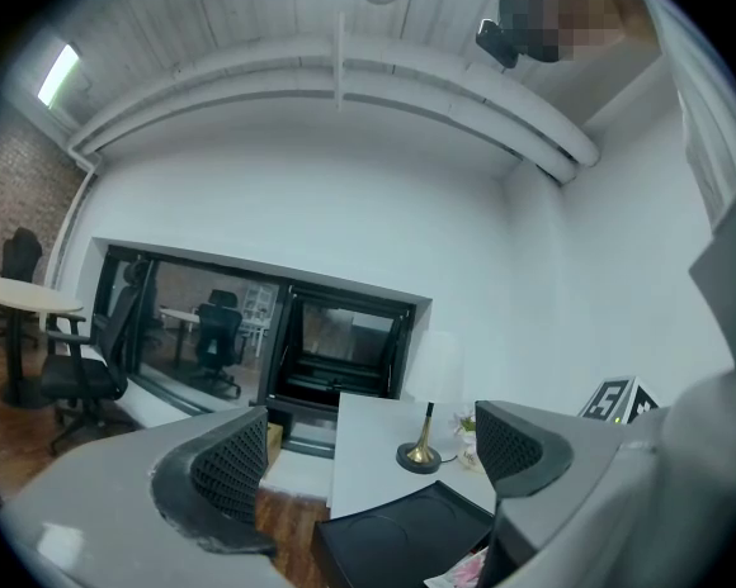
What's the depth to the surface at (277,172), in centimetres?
I'd say 114.6 centimetres.
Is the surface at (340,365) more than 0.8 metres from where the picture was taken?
Yes
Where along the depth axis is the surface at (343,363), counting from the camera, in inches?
It's about 57.0 inches away.
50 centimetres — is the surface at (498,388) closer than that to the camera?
No
